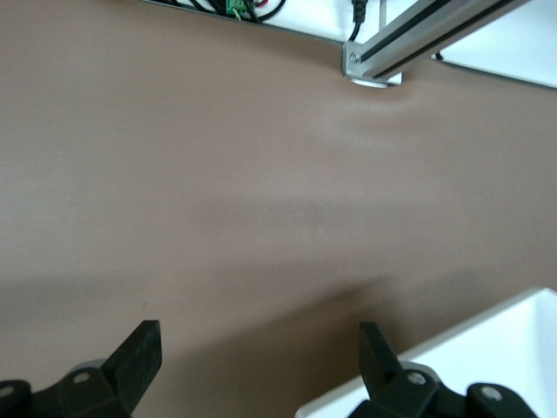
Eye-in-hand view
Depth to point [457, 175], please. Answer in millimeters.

465mm

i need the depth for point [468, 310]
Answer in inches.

18.6in

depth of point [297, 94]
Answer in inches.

15.0in

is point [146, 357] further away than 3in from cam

yes

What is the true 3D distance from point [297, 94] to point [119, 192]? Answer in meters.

0.215m

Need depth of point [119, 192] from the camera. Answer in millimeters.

319mm

